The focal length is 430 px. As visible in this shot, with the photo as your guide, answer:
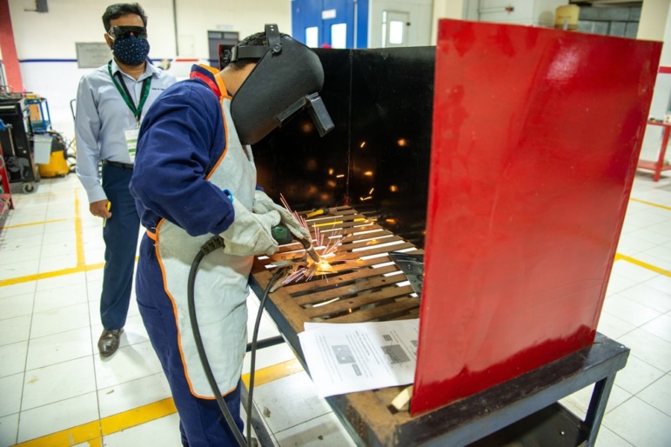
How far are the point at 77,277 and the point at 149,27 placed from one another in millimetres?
8134

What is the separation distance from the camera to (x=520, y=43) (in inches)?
29.1

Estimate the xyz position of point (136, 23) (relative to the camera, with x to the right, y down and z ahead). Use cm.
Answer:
(-103, -103, 224)

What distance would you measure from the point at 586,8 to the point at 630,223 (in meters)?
5.44

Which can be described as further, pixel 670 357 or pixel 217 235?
pixel 670 357

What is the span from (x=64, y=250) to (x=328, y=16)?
534 cm

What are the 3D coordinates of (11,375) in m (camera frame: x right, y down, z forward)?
(-1.76, 0.82, 2.36)

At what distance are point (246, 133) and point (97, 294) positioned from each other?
254 centimetres

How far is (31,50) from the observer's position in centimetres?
883

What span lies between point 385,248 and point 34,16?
10179mm

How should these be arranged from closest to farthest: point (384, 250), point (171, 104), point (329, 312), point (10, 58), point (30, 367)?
point (171, 104) → point (329, 312) → point (384, 250) → point (30, 367) → point (10, 58)

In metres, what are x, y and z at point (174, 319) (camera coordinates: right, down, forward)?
(-0.50, 0.30, 1.34)

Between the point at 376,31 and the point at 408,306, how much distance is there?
5759 mm

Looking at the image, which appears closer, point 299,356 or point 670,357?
point 299,356

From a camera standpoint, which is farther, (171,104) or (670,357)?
(670,357)

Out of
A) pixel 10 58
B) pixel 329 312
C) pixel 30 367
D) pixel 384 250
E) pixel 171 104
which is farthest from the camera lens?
pixel 10 58

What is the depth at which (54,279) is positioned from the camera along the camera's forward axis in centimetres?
342

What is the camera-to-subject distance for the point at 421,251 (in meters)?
1.75

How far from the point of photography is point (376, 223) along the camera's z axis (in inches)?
84.2

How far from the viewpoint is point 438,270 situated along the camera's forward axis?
79 cm

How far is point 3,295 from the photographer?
318cm

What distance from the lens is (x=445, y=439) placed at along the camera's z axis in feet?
2.79

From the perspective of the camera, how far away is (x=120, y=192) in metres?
2.31
